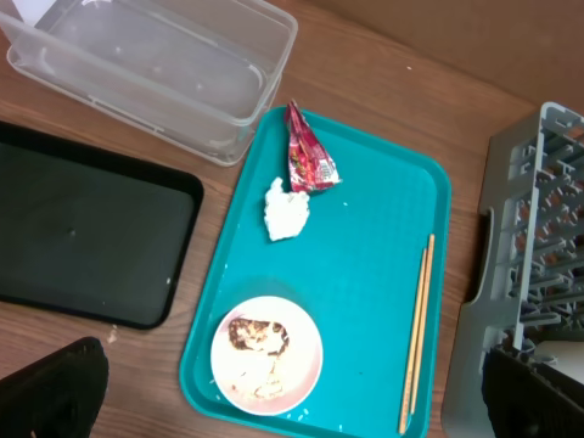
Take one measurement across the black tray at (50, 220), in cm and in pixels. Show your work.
Actual size ~ 18.8 cm
Opposite edges: (28, 303), (71, 141)
Apparent size = sqrt((71 - 28)**2 + (303 - 141)**2) = 168 px
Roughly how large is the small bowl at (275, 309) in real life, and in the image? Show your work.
Actual size ~ 12.8 cm
Opposite edges: (225, 397), (307, 315)
Apparent size = sqrt((307 - 225)**2 + (397 - 315)**2) = 116 px
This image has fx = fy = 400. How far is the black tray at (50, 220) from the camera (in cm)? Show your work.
Depth = focal length * actual size / apparent size = 400 * 18.8 / 168 = 44.8 cm
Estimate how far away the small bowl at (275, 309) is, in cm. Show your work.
Depth = focal length * actual size / apparent size = 400 * 12.8 / 116 = 44.1 cm
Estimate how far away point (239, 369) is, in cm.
43.5
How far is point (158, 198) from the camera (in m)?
0.49
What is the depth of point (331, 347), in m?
0.49
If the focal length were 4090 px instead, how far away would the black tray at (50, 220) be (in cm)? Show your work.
Depth = focal length * actual size / apparent size = 4090 * 18.8 / 168 = 457.7 cm
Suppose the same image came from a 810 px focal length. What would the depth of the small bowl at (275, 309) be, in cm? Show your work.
Depth = focal length * actual size / apparent size = 810 * 12.8 / 116 = 89.4 cm
